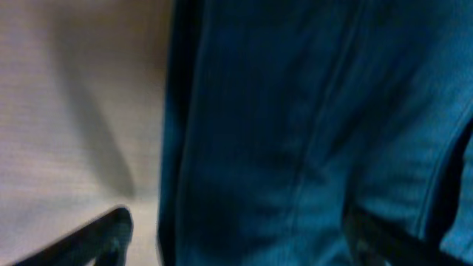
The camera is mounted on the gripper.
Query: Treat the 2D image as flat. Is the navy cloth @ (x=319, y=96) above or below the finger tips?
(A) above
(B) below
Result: A
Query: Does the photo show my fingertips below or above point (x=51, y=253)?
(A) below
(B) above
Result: B
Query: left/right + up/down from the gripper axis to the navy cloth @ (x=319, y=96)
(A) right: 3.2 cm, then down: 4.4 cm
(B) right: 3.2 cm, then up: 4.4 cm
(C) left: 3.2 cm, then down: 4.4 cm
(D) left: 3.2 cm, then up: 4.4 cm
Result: B
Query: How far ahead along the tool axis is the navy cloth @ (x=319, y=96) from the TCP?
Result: 1.8 cm
